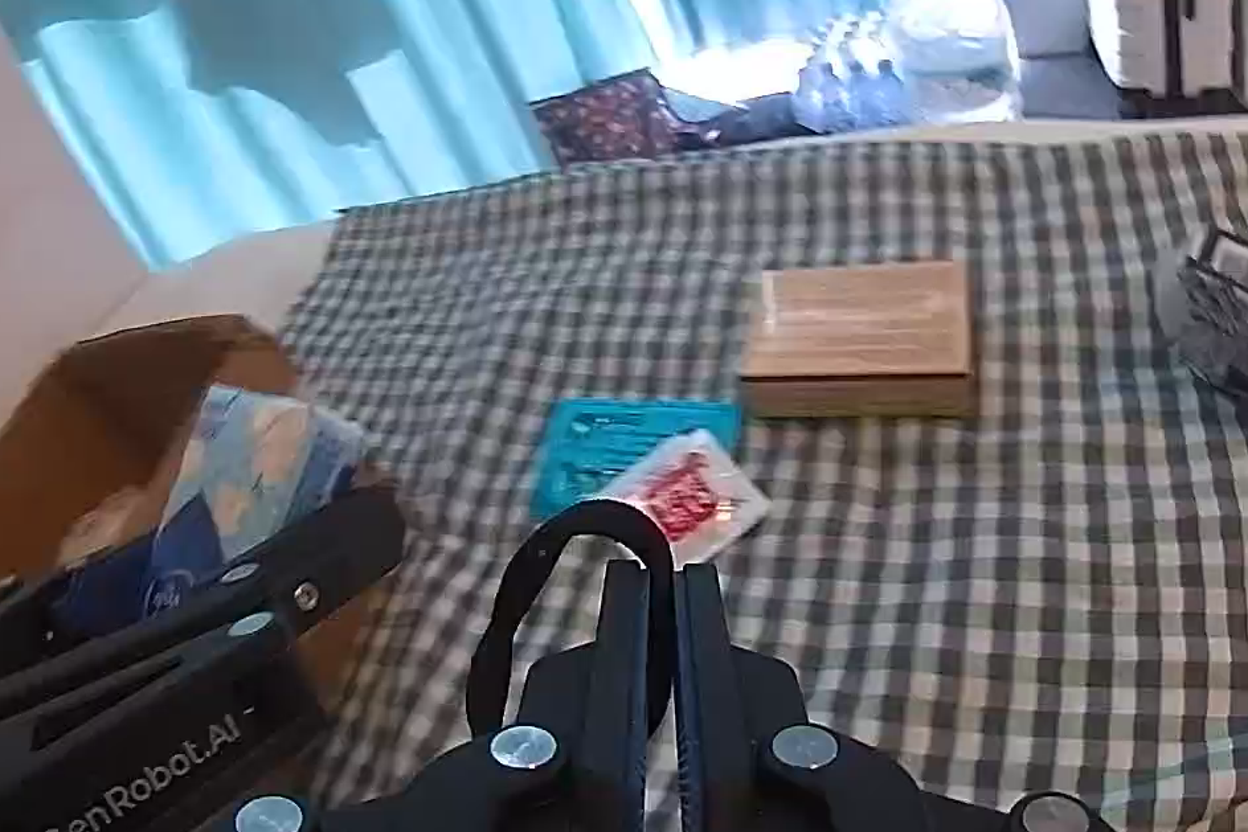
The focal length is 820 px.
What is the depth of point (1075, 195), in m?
0.390
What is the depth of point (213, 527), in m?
0.149
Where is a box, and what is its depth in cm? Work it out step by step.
Position in the image: (872, 337)
Endpoints: (748, 339), (972, 339)
Apparent span = 972 - 748 = 224 px
Actual span ≈ 10.3 cm
Distance from the camera = focal length · actual span / apparent span = 820 · 10.3 / 224 = 37.7 cm
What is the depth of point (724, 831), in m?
0.070
